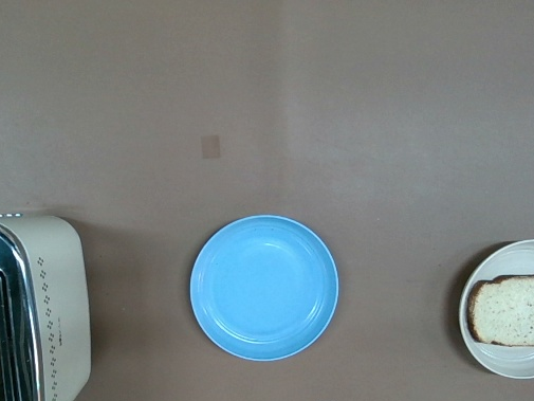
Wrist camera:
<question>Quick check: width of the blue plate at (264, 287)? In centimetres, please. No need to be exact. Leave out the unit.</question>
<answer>20</answer>
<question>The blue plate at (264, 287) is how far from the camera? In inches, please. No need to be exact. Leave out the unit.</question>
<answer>22</answer>
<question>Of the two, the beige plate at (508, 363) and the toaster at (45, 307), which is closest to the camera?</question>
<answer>toaster</answer>
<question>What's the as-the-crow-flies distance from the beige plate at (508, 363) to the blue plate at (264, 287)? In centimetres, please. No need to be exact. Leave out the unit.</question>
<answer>37</answer>
